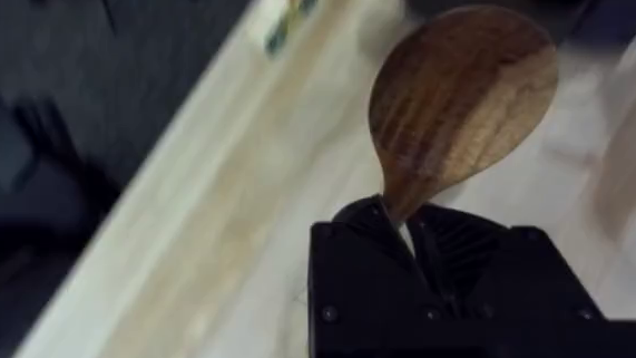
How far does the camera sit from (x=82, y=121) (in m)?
1.700

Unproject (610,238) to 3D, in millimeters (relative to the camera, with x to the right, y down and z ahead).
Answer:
(251, 50, 356)

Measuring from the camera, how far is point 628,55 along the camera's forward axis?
390 mm

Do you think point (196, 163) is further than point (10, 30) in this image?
No

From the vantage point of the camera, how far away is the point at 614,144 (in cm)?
37.3

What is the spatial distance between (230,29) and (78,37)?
0.776 meters

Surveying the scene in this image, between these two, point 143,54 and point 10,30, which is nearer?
point 143,54

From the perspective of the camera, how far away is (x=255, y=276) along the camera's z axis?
1.392 feet

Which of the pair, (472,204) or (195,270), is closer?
(472,204)

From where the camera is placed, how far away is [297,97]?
0.461m

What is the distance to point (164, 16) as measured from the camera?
1.707 m

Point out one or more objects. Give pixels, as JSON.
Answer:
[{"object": "spoon", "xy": [458, 99]}]

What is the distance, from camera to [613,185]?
1.199ft

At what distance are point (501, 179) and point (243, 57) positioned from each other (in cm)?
32.0

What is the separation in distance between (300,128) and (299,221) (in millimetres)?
104

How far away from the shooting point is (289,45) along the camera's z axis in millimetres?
479

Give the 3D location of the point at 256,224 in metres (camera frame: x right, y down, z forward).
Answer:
(-0.067, 0.050, 0.438)

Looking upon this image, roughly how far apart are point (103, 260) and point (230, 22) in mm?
1339
